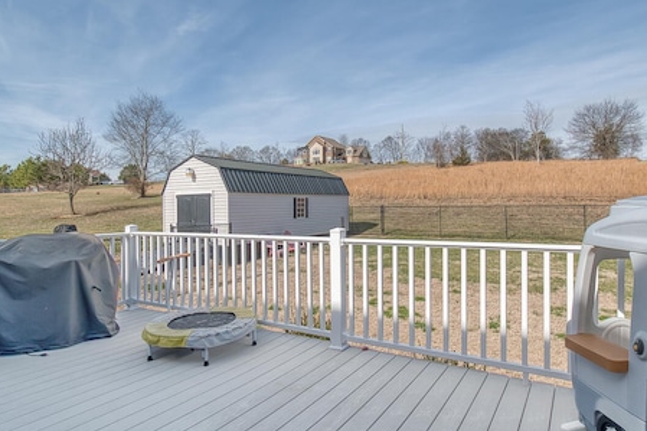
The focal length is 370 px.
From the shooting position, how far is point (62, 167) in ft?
74.8

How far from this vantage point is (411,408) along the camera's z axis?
7.37ft

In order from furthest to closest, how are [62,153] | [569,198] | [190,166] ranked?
[62,153], [569,198], [190,166]

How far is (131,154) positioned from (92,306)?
90.3 ft

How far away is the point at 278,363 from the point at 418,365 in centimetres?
109

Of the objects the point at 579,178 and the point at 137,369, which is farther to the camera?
the point at 579,178

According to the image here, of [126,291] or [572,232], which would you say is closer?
[126,291]

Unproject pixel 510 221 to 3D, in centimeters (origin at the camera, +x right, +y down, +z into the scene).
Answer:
(814, 23, 1570)

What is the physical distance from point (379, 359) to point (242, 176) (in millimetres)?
10905

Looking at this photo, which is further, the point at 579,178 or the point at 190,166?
the point at 579,178

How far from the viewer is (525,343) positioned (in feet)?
8.20

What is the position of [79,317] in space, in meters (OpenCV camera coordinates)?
(-2.22, 0.93, 3.49)

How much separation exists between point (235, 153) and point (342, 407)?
36205mm

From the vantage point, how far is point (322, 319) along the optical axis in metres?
3.37

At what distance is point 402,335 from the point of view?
4.62m

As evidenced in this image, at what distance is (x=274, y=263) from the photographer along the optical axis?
11.8 feet

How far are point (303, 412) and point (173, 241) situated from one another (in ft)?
9.61

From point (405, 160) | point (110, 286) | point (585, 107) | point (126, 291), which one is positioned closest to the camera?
point (110, 286)

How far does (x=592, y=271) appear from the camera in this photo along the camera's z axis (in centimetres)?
182

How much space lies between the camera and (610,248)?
1646 mm

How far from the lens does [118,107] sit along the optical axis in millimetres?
26717

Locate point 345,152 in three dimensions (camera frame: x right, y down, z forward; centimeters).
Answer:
(341, -988, 5659)

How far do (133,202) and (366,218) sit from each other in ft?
53.6
